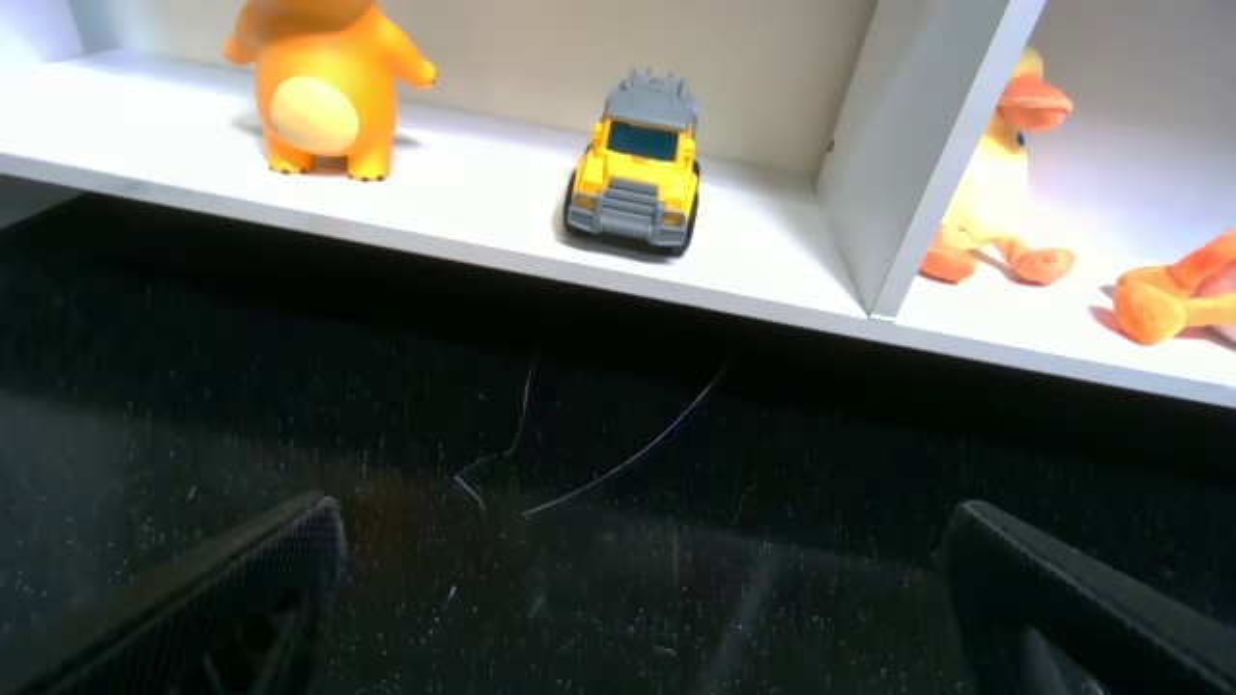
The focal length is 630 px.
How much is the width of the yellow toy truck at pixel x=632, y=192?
~5.2 cm
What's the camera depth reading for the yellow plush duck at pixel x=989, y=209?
~34.1 cm
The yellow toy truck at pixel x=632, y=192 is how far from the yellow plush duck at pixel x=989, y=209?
~20.7 cm
